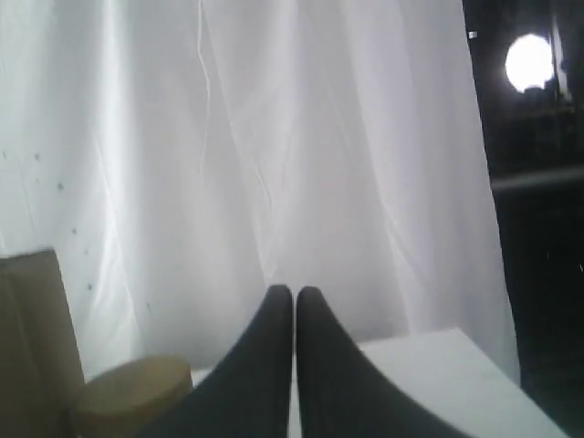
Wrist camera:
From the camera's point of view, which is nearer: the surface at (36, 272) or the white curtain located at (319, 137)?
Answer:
the surface at (36, 272)
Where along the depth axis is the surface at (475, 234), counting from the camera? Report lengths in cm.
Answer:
75.2 cm
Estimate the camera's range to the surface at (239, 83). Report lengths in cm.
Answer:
75.4 cm
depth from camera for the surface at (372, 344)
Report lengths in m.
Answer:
0.770 m
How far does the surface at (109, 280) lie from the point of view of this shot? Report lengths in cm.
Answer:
82.0 cm
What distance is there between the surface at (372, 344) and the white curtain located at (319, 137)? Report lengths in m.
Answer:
0.364 m
